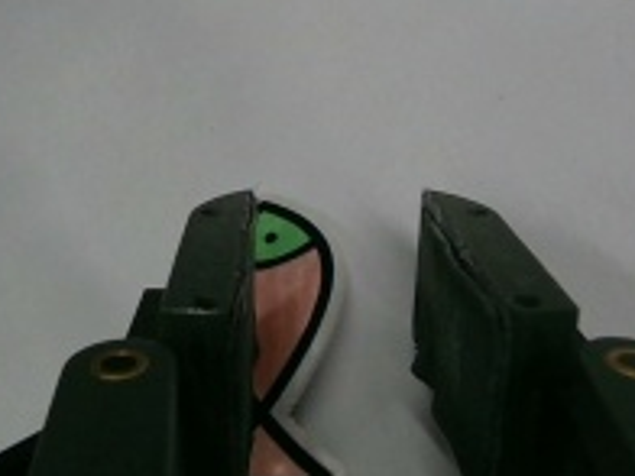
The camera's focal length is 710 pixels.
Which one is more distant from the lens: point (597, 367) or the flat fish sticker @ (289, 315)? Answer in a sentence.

Between point (597, 367) and the flat fish sticker @ (289, 315), the one lying at greater depth is the flat fish sticker @ (289, 315).

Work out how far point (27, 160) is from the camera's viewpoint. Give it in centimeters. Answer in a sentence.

The distance from the camera to point (27, 160) is 15 cm.

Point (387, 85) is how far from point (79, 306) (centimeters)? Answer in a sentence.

The 3D distance between point (79, 306) and point (387, 85) comes to 7 cm.

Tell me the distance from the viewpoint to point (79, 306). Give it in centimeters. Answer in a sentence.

The z-distance from the camera to point (79, 306) is 13 cm.

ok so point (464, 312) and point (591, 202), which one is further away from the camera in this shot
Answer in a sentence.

Given point (464, 312) and point (591, 202), the farther one from the lens is point (591, 202).

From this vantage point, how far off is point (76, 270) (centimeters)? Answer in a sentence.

The z-distance from the camera to point (76, 270) is 13 cm.

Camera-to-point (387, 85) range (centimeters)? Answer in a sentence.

Point (387, 85) lies at roughly 14 cm from the camera.

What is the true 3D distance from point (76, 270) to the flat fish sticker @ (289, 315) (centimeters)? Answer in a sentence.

Between point (76, 270) and the flat fish sticker @ (289, 315), the distance is 5 cm.

